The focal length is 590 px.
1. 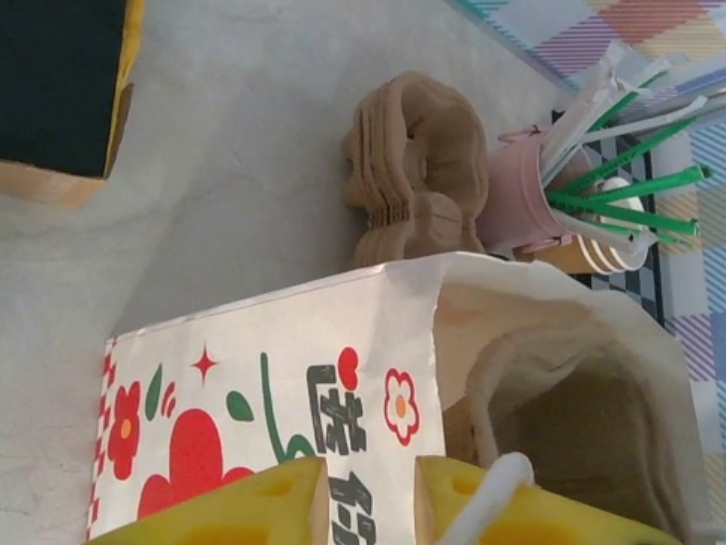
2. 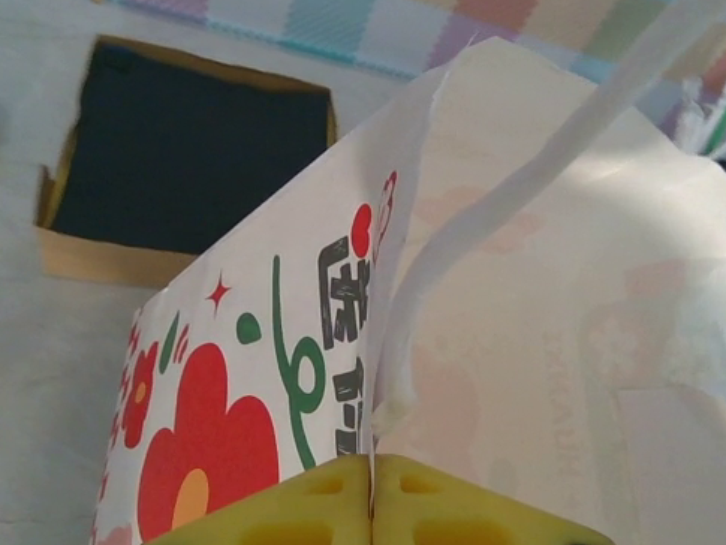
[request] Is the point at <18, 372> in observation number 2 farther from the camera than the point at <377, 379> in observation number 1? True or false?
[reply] True.
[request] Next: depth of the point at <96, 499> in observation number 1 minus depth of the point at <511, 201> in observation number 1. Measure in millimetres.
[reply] About -178 mm.
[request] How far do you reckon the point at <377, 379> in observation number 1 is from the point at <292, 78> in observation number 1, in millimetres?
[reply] About 364 mm.
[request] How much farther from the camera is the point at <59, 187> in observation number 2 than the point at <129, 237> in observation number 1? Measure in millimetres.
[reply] 63 mm.
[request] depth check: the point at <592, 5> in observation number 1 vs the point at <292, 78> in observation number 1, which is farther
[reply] The point at <592, 5> in observation number 1.
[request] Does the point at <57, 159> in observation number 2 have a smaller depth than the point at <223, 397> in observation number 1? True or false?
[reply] False.
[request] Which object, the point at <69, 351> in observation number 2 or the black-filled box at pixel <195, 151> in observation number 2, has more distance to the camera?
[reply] The black-filled box at pixel <195, 151> in observation number 2.
